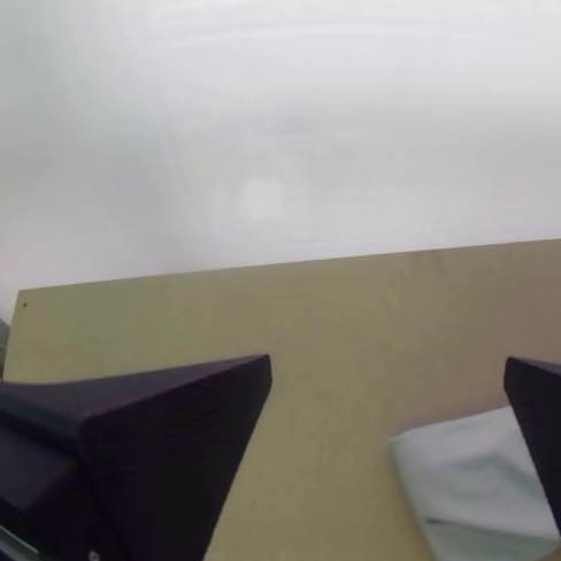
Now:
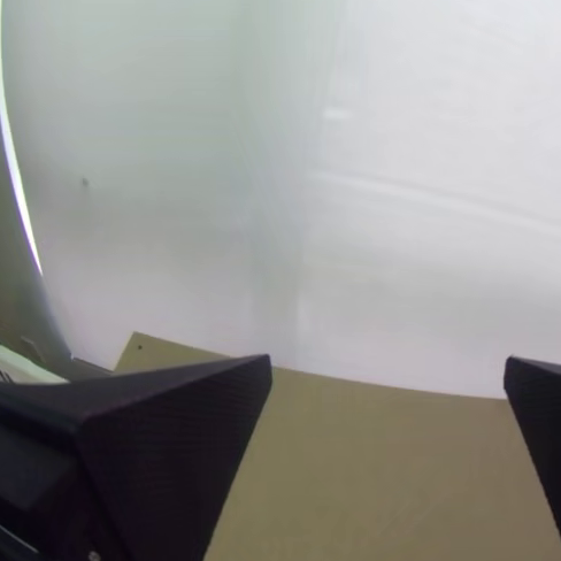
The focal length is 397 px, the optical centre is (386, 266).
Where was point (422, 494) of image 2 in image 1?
[325, 394]
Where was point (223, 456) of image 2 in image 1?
on the gripper
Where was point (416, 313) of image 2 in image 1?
[288, 168]
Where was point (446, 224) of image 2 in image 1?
[278, 51]
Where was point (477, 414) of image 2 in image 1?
[387, 275]
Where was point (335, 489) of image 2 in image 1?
hidden
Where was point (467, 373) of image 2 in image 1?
[380, 224]
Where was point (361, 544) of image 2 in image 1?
[262, 470]
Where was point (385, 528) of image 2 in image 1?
[287, 445]
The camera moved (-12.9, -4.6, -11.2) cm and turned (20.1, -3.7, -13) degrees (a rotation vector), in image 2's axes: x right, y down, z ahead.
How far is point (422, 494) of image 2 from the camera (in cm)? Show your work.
Match in image 1: (325, 394)
Lens distortion: too large to triangulate
Depth: about 44.4 cm
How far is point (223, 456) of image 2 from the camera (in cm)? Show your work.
Match in image 1: it moves with the camera, so can't triangulate
Depth: about 7.8 cm
